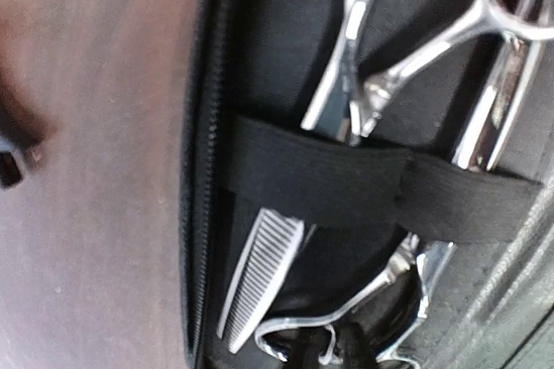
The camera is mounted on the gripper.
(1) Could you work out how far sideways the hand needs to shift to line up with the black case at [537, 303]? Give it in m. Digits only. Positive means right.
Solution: +0.073
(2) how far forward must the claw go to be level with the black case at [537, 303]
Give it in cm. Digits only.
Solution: 0.5
